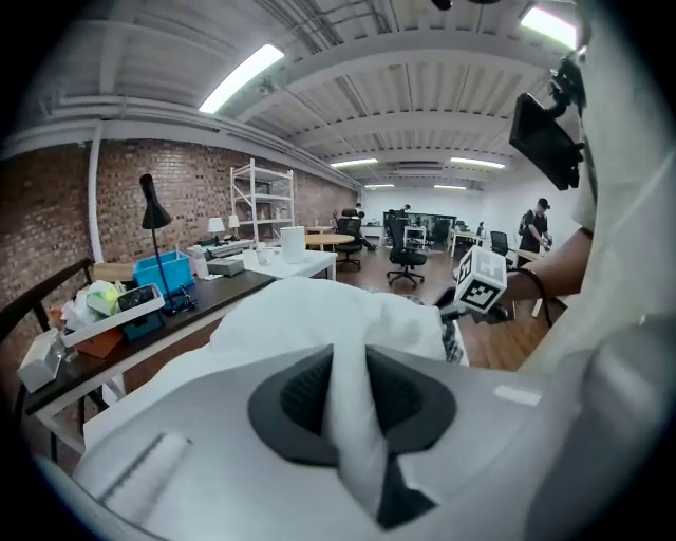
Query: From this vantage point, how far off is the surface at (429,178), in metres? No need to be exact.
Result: Maybe 4.78 metres.
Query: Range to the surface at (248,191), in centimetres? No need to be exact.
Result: About 263 centimetres from the camera.
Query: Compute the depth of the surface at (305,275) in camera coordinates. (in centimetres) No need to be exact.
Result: Around 94 centimetres.
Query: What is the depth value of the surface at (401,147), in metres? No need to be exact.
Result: That's 3.51 metres.
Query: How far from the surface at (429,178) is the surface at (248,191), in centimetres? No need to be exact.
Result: Roughly 553 centimetres in a straight line.
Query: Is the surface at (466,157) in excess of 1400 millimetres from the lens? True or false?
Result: True
